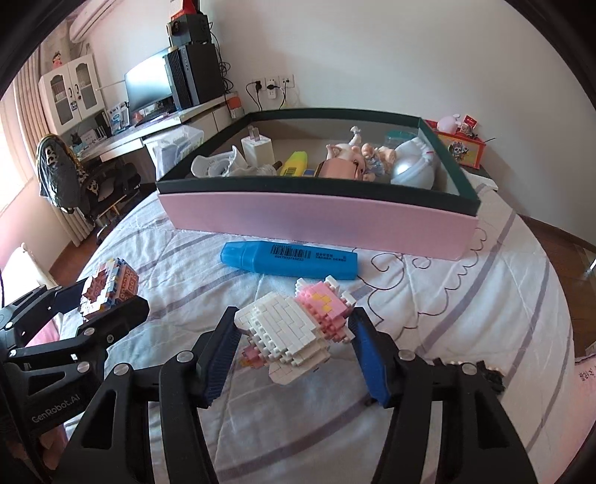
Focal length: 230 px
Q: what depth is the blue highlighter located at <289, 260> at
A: 15.8 cm
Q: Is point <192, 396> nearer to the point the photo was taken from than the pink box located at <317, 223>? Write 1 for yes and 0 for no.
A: 1
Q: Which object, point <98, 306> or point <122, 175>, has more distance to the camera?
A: point <122, 175>
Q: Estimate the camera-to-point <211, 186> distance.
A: 17.2 cm
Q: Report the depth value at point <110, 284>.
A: 10.5 cm
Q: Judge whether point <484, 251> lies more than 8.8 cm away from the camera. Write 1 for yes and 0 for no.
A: 1
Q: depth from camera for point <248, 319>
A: 9.8 cm
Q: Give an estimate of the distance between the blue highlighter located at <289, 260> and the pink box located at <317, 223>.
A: 3.5 cm
